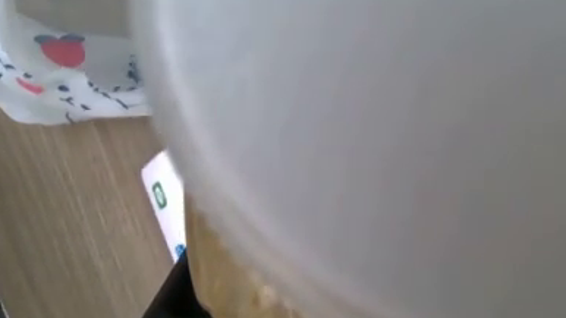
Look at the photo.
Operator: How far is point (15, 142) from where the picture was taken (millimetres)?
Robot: 327
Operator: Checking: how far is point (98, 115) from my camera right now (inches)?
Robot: 11.6
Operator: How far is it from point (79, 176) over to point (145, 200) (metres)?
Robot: 0.044
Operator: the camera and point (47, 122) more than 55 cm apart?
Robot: no
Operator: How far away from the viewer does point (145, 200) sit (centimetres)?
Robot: 34.9
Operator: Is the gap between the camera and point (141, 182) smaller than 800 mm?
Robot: yes
